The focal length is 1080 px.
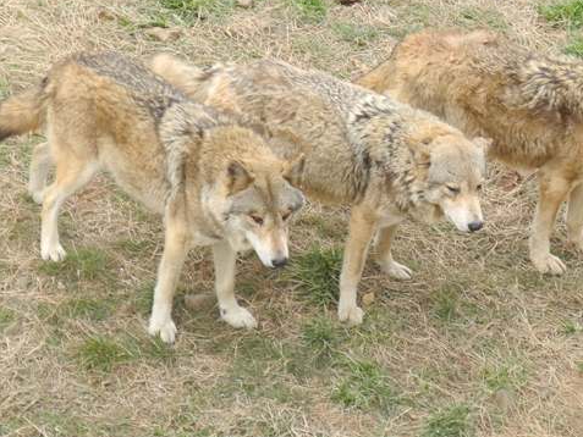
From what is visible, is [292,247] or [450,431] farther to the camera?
[292,247]

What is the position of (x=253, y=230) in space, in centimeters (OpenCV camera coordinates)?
(-26, 8, 744)

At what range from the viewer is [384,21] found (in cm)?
1065

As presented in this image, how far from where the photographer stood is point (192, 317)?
8.21 m

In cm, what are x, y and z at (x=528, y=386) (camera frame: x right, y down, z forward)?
(173, 123, 783)

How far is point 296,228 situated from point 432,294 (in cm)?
129

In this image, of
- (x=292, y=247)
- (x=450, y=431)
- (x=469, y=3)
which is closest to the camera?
(x=450, y=431)

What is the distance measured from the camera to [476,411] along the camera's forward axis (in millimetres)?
7625

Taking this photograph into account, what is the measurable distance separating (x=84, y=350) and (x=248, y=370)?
3.76 ft

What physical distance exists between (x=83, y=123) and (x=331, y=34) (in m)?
3.39

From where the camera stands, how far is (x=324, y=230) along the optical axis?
9057mm

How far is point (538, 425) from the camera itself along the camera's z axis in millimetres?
7524

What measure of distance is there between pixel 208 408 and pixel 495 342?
224 centimetres

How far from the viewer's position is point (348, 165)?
26.6 ft

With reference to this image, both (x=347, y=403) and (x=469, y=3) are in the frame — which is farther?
(x=469, y=3)

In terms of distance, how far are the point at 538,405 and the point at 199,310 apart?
261cm

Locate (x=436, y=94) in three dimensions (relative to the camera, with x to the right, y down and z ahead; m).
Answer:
(1.20, -1.03, 8.81)

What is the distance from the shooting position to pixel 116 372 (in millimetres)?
7706

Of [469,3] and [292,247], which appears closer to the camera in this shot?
[292,247]

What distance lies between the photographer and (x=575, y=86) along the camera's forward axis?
8.57 metres

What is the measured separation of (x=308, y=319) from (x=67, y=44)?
3.89 metres

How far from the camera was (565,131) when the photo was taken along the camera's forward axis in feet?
28.0

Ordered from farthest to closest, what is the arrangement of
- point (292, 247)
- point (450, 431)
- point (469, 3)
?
point (469, 3) > point (292, 247) > point (450, 431)
